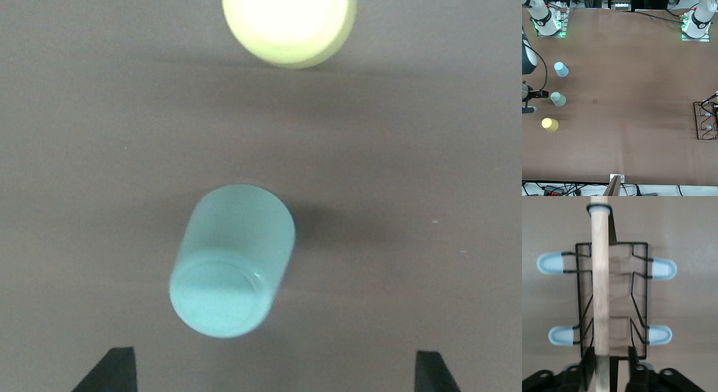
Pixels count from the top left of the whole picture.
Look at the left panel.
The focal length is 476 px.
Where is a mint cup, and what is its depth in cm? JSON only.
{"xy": [229, 259], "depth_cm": 24.8}
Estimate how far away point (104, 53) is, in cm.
29.5
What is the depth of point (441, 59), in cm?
29.5
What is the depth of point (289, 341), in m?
0.36
